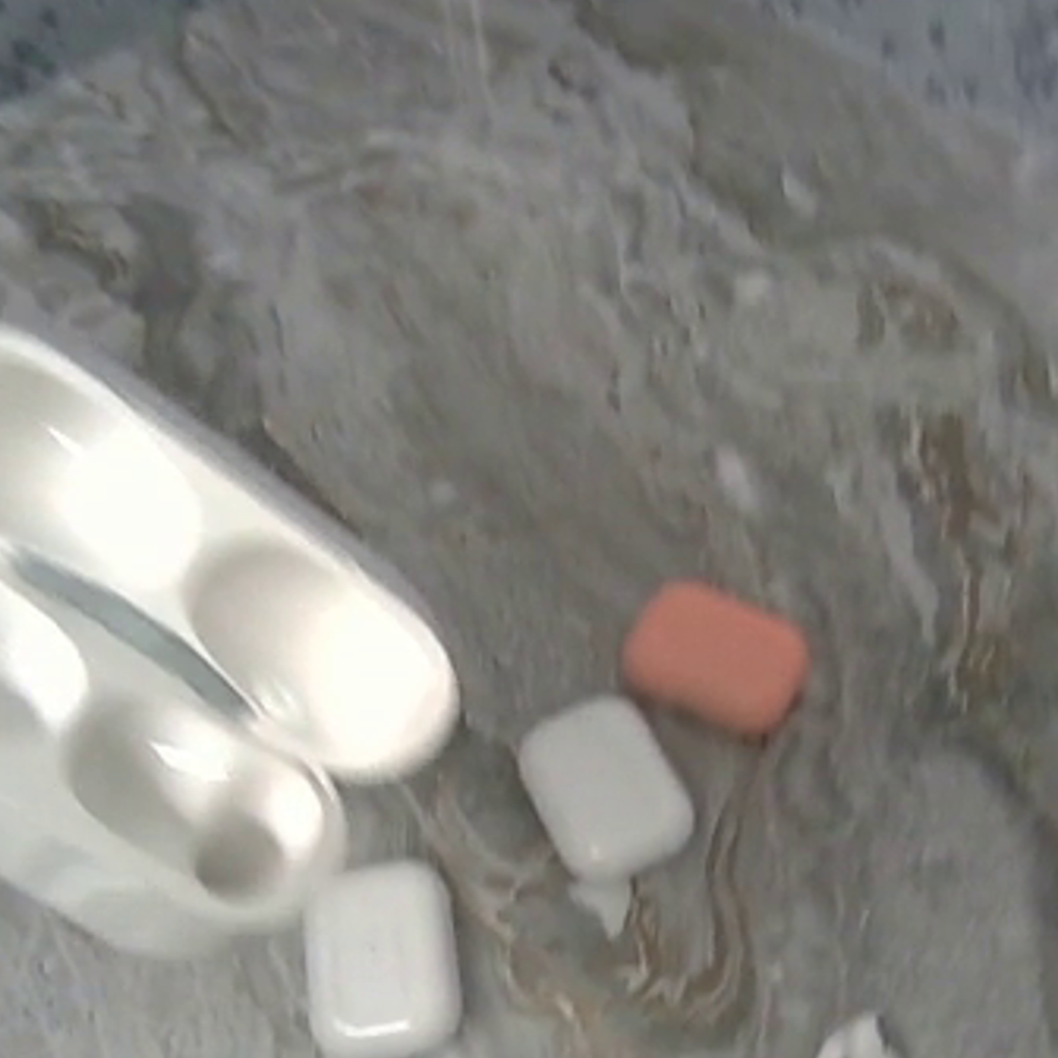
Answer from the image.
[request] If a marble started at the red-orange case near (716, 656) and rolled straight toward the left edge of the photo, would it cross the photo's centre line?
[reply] Yes.
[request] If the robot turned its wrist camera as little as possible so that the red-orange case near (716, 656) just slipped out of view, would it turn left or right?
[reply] Left.
